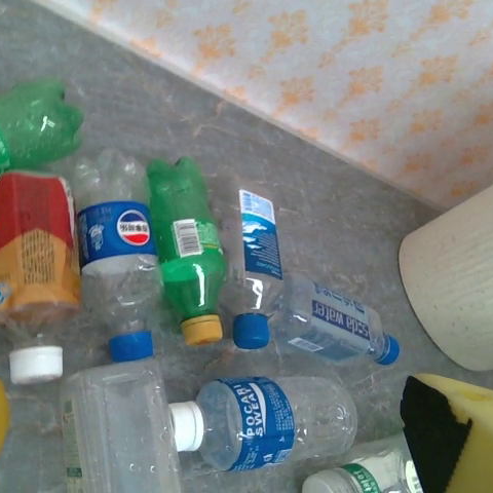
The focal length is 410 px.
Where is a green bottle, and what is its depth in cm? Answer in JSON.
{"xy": [191, 256], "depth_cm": 30.9}
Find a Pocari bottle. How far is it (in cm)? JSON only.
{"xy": [245, 423], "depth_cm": 26.5}
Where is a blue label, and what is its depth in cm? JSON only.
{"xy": [268, 420], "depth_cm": 27.4}
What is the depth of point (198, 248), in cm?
31.2
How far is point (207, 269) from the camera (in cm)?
31.4
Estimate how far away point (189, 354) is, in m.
0.34
